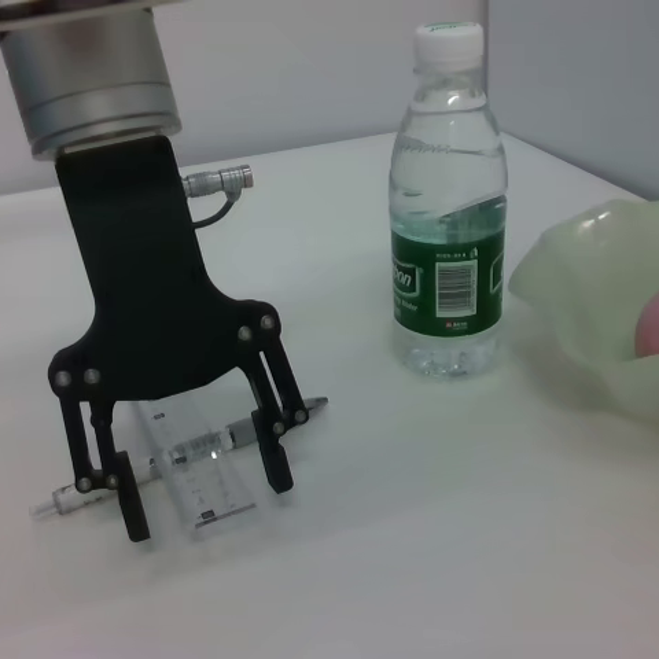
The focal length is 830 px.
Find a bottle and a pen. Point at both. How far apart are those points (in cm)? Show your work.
Bottle: pixel (448, 206), depth ~ 40.1 cm
Pen: pixel (206, 444), depth ~ 39.7 cm
Gap in the image plane ~ 16.3 cm
Depth gap = 40.1 - 39.7 = 0.4 cm
Straight-line distance = sqrt(gap in the image plane**2 + depth gap**2) = sqrt(16.3**2 + 0.4**2) = 16.3 cm
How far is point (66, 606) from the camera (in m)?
0.325
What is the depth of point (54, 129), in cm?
27.0
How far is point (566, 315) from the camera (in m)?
0.441
